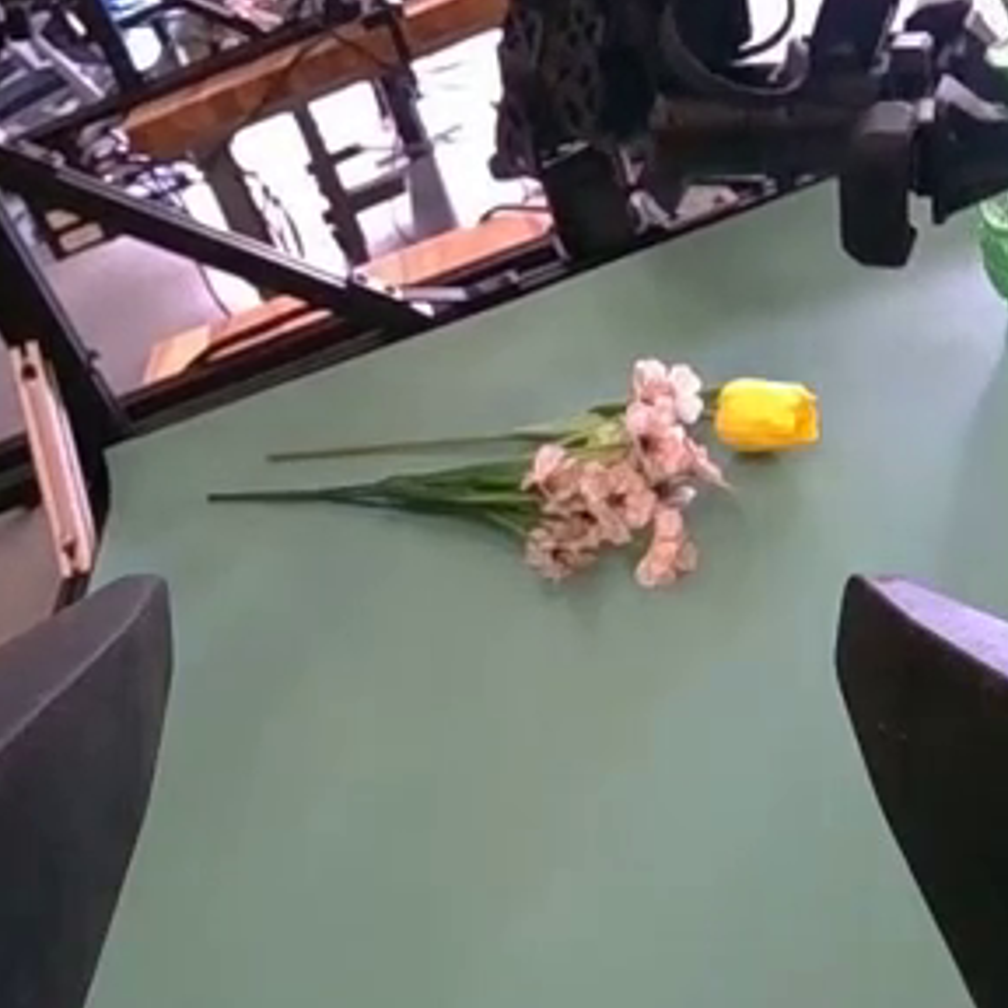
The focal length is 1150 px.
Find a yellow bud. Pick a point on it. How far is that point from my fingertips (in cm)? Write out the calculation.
Where the fingertips would meet: pixel (536, 636), depth ≈ 10.9 cm
Yellow bud: pixel (768, 411), depth ≈ 51.9 cm
Forward = object depth - fingertip depth = 51.9 - 10.9 = 41.0 cm
Right of the fingertips ≈ 14.5 cm
Down from the fingertips ≈ -3.2 cm
Total distance = √(forward² + right² + down²) = √(41.0² + 14.5² + (-3.2)²) = 43.6 cm
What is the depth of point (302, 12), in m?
1.834
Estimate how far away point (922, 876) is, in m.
0.094
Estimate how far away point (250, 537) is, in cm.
64.0
